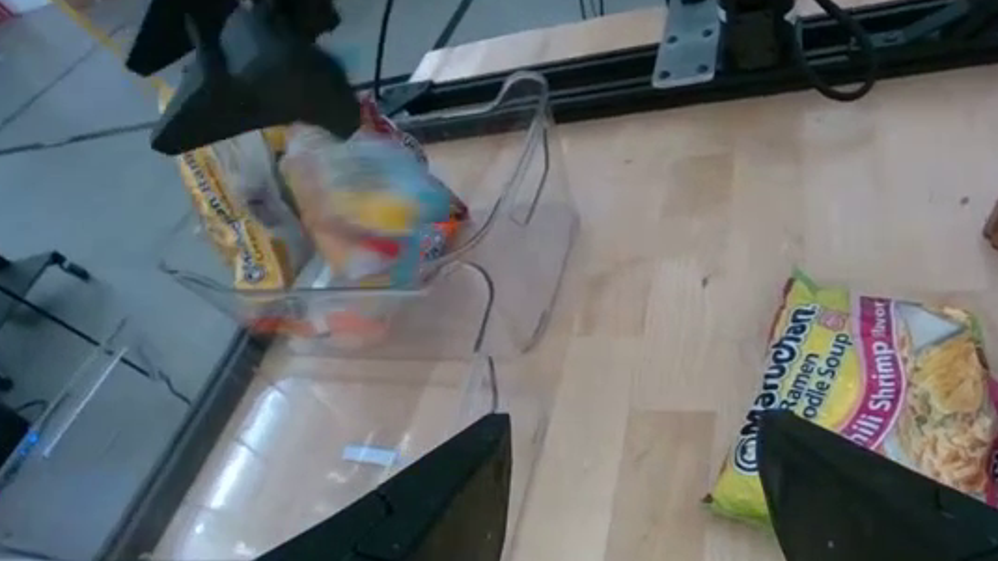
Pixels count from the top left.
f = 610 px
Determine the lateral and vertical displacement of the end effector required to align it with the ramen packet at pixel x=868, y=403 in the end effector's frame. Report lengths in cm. right by 12.0cm, down by 6.9cm
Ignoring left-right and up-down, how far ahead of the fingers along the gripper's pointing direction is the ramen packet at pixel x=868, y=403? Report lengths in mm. 143mm
